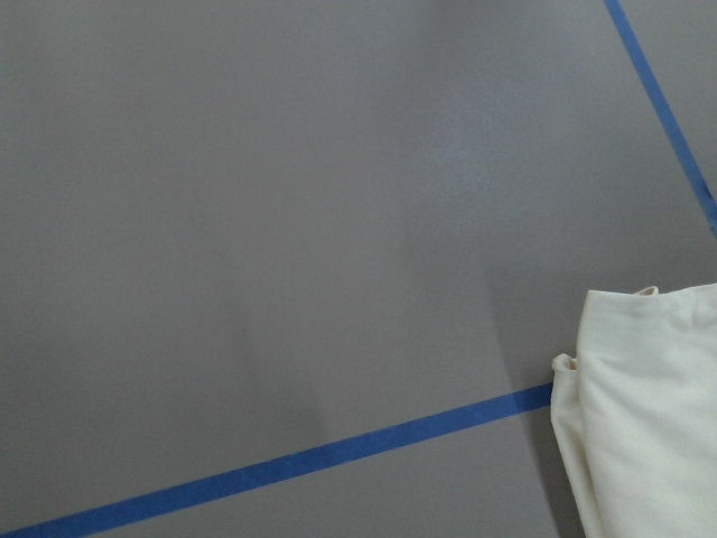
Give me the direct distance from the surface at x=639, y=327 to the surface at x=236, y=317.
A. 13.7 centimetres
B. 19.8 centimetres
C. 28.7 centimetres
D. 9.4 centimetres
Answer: B
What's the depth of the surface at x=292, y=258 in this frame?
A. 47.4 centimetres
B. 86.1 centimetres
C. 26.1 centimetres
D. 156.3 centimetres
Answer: C
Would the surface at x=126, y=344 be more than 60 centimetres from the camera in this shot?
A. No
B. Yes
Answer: A
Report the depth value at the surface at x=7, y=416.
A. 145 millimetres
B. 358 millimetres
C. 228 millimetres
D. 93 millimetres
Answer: C
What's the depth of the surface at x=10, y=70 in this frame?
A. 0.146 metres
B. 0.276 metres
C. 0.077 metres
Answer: B
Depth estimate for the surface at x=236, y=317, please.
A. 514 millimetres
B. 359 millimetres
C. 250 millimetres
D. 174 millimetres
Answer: C
